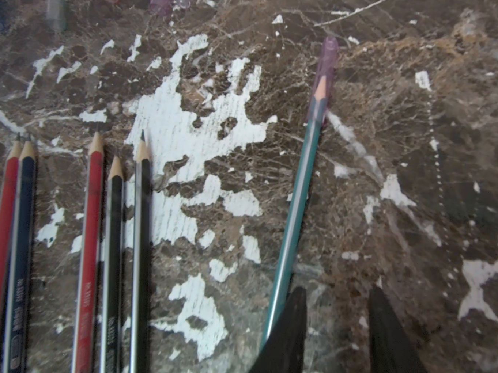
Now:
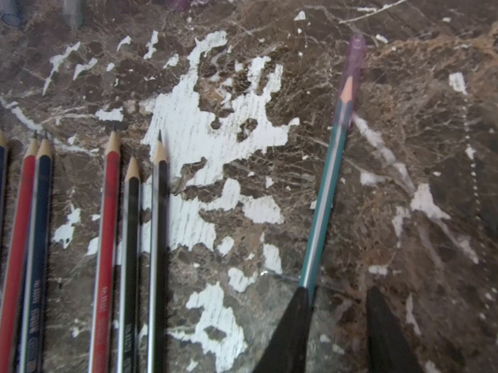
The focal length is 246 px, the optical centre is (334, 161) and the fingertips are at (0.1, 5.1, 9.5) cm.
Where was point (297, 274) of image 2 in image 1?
[275, 263]
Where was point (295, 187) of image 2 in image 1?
[273, 181]
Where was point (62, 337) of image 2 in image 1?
[46, 334]
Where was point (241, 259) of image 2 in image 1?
[222, 251]
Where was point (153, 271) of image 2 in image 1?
[136, 266]
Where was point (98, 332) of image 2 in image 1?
[82, 326]
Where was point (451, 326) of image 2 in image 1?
[417, 305]
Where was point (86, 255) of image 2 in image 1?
[70, 253]
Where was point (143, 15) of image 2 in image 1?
[126, 19]
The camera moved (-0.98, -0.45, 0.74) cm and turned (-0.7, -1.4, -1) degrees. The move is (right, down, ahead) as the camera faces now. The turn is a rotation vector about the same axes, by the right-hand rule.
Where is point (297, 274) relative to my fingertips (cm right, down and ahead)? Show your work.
Match in image 1: (275, 263)
Lens distortion: small
Without the rotation = (275, 263) rotated by (0.7, 1.4, 1) degrees = (280, 258)
Shift in x = 280 − 297 = -17 px
Pixels from centre = 280 − 334 = -54 px
Depth = (focal length × move right − pixels from centre × move ahead) / shift = (246 × (-0.98) − (-54) × 0.74) / (-17) = (-241.08 − (-39.96)) / (-17) = -201.12 / (-17) = 11.8 cm
Right of the camera ≈ -1.8 cm
Down from the camera ≈ 5.1 cm
From the fingertips = (right, down, depth) − fingertips = (-1.8, 5.1, 11.8) − (0.1, 5.1, 9.5) = (-1.9, 0.0, 2.3) cm
Between the fingers? no
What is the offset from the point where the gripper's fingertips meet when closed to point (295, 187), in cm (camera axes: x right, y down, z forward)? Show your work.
Match in image 1: (273, 181)
Lens distortion: small
Without the rotation = (273, 181) rotated by (0.7, 1.4, 1) degrees = (279, 177)
Shift in x = 279 − 295 = -16 px
Pixels from centre = 279 − 334 = -55 px
Depth = (focal length × move right − pixels from centre × move ahead) / shift = (246 × (-0.98) − (-55) × 0.74) / (-16) = (-241.08 − (-40.7)) / (-16) = -200.38 / (-16) = 12.5 cm
Right of the camera = (x − centre x) × depth / focal length = (295 − 334) × 12.5 / 246 = -2.0 cm
Down from the camera = (y − centre y) × depth / focal length = (187 − 161) × 12.5 / 246 = 1.3 cm
From the fingertips = (right, down, depth) − fingertips = (-2.0, 1.3, 12.5) − (0.1, 5.1, 9.5) = (-2.1, -3.8, 3.0) cm
Between the fingers? no
